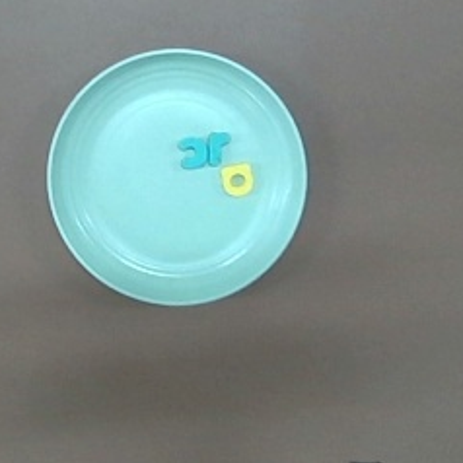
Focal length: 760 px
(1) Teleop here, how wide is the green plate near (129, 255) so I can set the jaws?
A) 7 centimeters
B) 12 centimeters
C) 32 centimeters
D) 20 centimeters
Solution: D) 20 centimeters
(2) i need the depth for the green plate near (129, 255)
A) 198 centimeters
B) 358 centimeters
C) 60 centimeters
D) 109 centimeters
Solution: C) 60 centimeters
